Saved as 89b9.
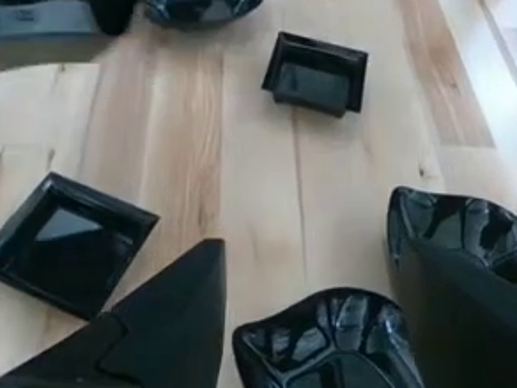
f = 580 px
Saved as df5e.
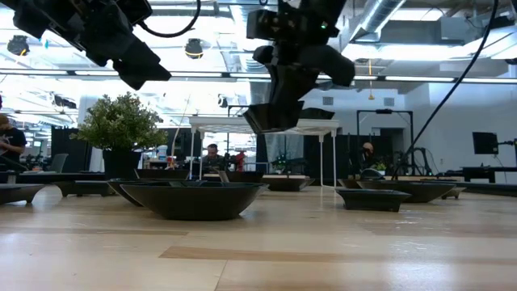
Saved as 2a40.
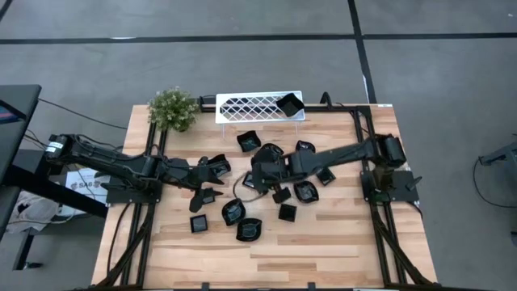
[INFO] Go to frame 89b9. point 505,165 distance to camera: 356 mm
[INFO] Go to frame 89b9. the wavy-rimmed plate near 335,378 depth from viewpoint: 241 mm
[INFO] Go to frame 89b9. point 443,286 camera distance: 86 mm
